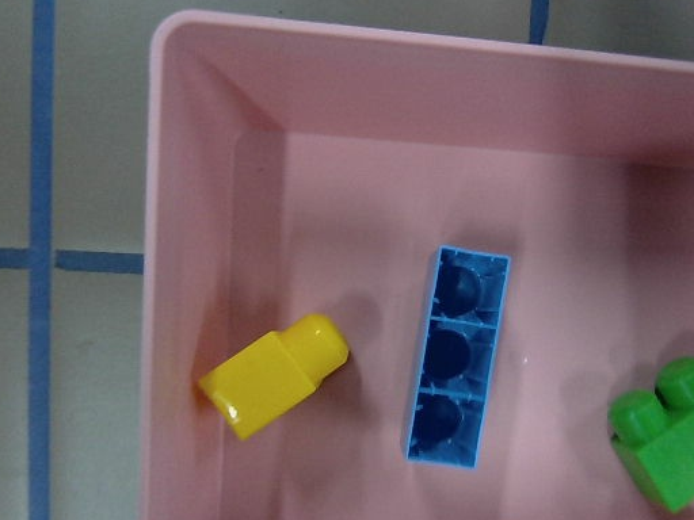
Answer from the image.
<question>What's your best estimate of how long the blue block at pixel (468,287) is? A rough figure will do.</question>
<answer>Around 9 cm.</answer>
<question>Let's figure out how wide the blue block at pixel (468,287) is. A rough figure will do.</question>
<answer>Around 3 cm.</answer>
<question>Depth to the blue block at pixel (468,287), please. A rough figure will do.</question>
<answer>Around 29 cm.</answer>
